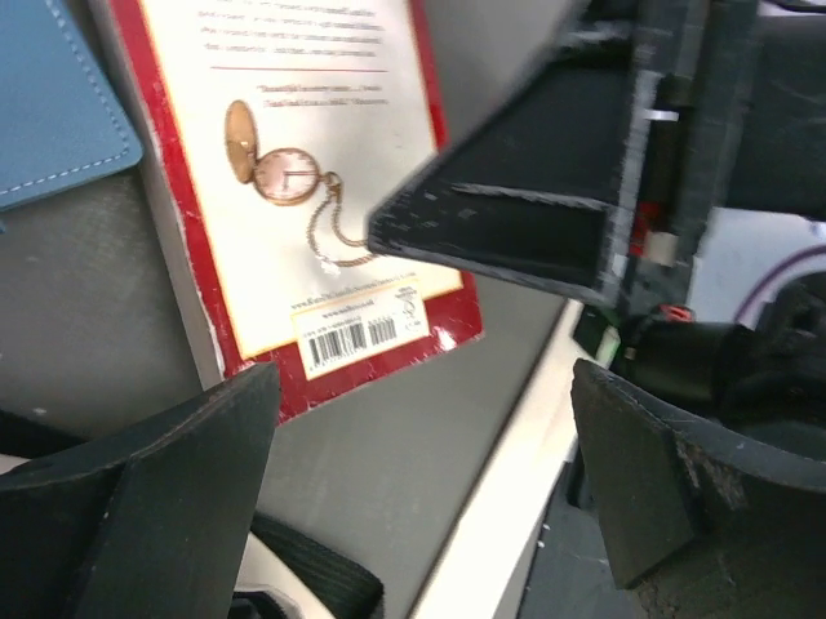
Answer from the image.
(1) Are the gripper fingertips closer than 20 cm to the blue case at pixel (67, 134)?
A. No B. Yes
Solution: B. Yes
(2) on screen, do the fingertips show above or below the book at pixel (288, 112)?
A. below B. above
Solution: A. below
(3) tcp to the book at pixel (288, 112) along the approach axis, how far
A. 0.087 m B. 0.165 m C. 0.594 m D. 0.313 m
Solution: A. 0.087 m
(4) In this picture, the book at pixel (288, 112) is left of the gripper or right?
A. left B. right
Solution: A. left
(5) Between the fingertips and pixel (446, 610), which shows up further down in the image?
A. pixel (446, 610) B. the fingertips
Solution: A. pixel (446, 610)
